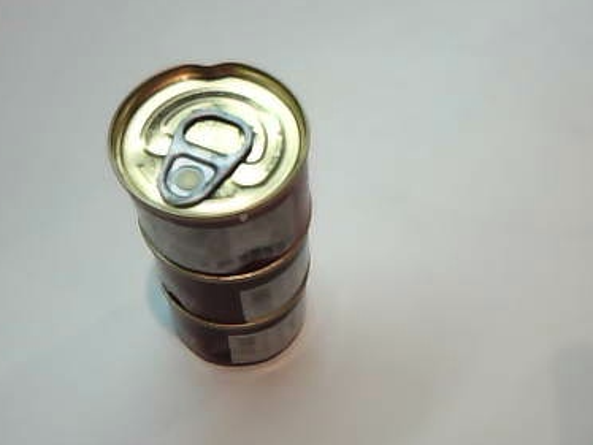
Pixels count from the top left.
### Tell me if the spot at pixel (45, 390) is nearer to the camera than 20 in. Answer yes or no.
yes

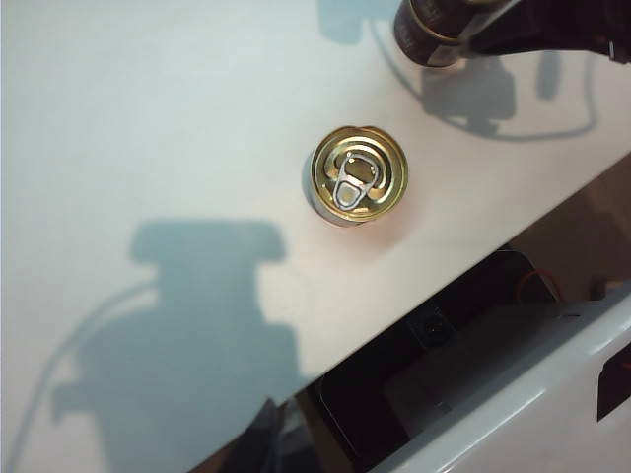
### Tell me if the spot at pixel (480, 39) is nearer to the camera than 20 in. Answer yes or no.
yes

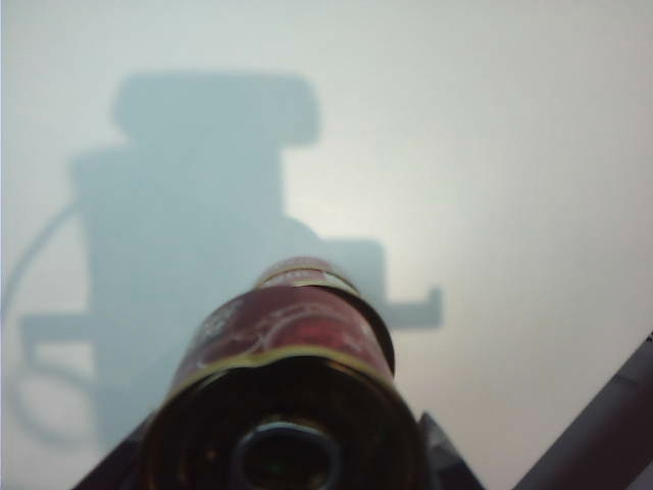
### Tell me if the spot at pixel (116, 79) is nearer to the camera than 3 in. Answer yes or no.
no

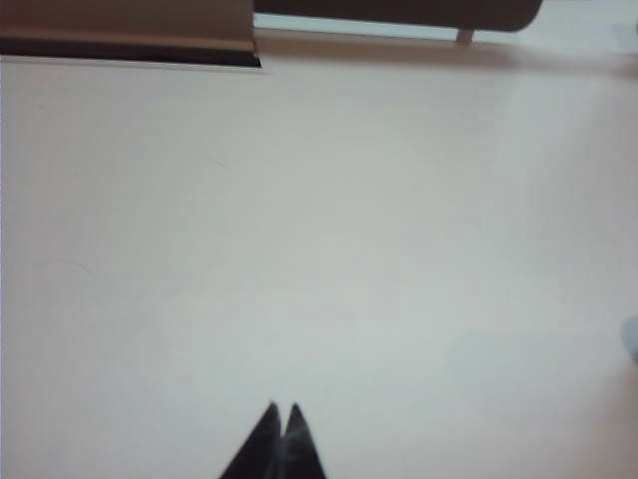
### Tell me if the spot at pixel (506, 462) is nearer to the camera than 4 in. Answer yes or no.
no

